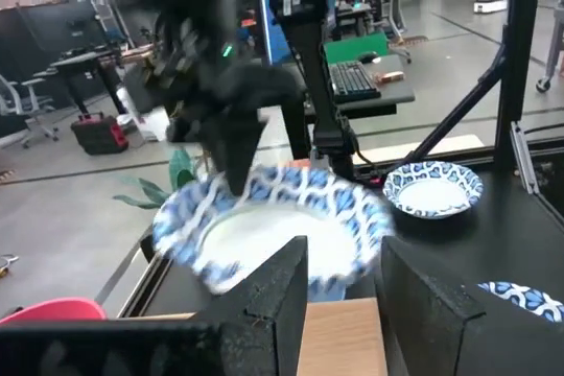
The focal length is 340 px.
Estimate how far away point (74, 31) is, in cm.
395.4
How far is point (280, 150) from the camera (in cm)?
304.4
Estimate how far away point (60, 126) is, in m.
4.73
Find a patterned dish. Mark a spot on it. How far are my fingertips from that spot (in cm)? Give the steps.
Where the fingertips would meet: at (345, 250), depth ≈ 11.0 cm
Patterned dish: at (432, 189), depth ≈ 70.6 cm
Forward = object depth - fingertip depth = 70.6 - 11.0 = 59.6 cm
Right of the fingertips ≈ 23.7 cm
Down from the fingertips ≈ -2.3 cm
Total distance = sqrt(forward^2 + right^2 + down^2) = sqrt(59.6^2 + 23.7^2 + (-2.3)^2) = 64.2 cm
